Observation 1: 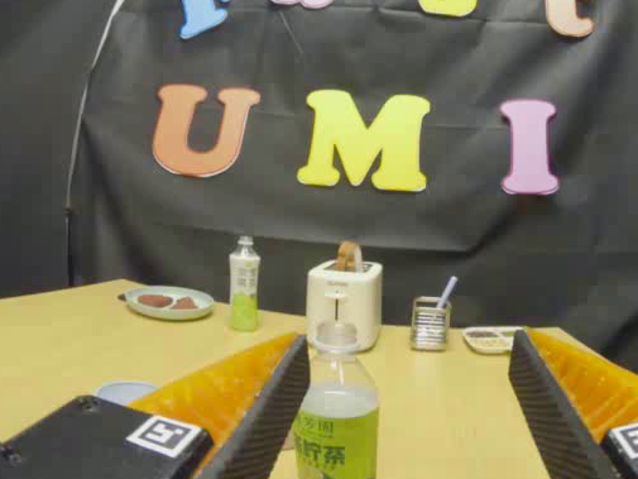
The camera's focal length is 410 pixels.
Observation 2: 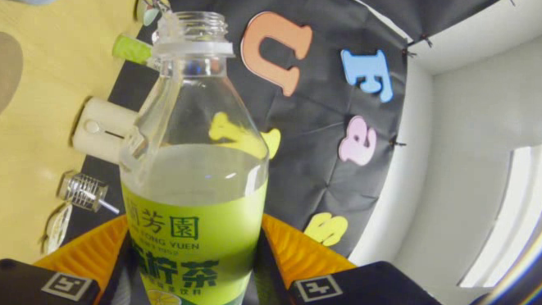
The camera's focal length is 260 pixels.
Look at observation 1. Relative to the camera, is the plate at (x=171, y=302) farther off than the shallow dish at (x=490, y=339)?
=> yes
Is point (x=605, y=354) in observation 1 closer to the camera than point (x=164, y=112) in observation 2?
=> no
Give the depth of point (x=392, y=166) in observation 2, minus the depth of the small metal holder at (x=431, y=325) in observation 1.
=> 0.717 m
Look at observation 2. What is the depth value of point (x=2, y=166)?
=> about 0.242 m
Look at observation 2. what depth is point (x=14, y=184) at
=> about 0.295 m
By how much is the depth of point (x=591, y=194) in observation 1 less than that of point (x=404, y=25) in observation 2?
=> 0.398 m
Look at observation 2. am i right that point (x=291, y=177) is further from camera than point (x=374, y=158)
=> no
